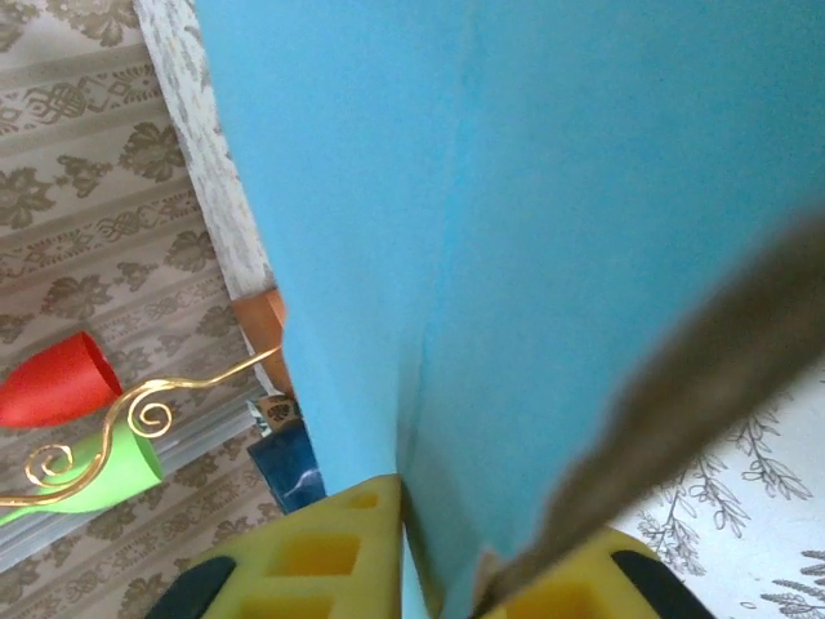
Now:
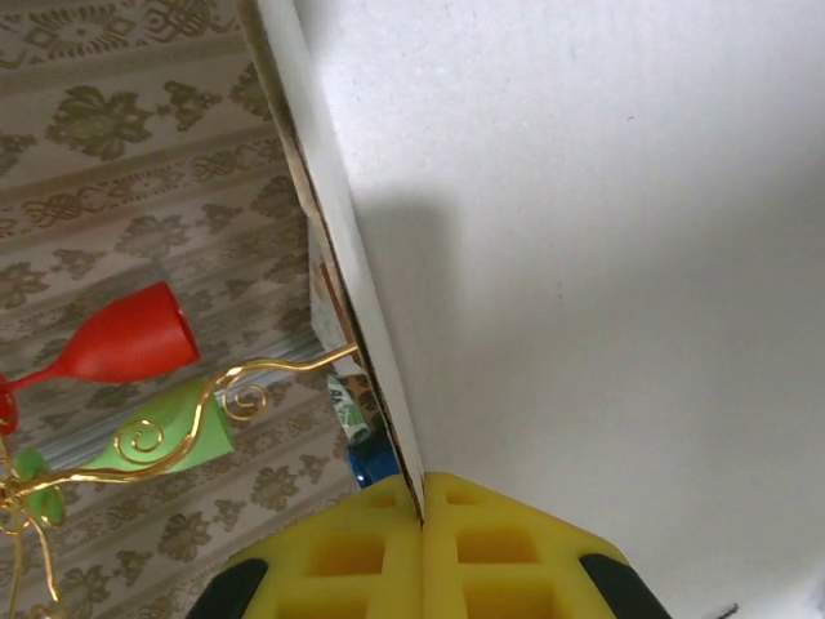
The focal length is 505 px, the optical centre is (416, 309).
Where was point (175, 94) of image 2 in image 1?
[69, 166]
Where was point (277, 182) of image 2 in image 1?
[184, 237]
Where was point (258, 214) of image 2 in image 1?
[174, 269]
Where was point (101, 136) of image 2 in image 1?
[8, 207]
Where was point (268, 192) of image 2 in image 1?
[178, 247]
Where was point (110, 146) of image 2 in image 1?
[18, 215]
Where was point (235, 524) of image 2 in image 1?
hidden
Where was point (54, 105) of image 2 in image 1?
out of view
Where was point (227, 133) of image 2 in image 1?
[125, 196]
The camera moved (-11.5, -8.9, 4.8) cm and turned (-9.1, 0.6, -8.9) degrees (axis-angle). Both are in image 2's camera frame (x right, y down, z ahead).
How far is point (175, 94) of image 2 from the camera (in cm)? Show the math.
Match in image 1: (69, 166)
Lens distortion: small
Corrected for the turn = (69, 166) rotated by (9.1, -0.6, 8.9) degrees = (71, 15)
Shift in x = 71 − 175 = -104 px
Pixels from centre = 71 − 416 = -345 px
Depth = (focal length × move right − pixels from centre × move ahead) ÷ shift = (505 × (-11.5) − (-345) × 4.8) ÷ (-104) = (-5807.5 − (-1656)) ÷ (-104) = -4151.5 ÷ (-104) = 39.9 cm
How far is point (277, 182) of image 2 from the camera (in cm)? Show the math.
Match in image 1: (184, 237)
Lens distortion: small
Corrected for the turn = (184, 237) rotated by (9.1, -0.6, 8.9) degrees = (189, 114)
Shift in x = 189 − 277 = -88 px
Pixels from centre = 189 − 416 = -227 px
Depth = (focal length × move right − pixels from centre × move ahead) ÷ shift = (505 × (-11.5) − (-227) × 4.8) ÷ (-88) = (-5807.5 − (-1089.6)) ÷ (-88) = -4717.9 ÷ (-88) = 53.6 cm
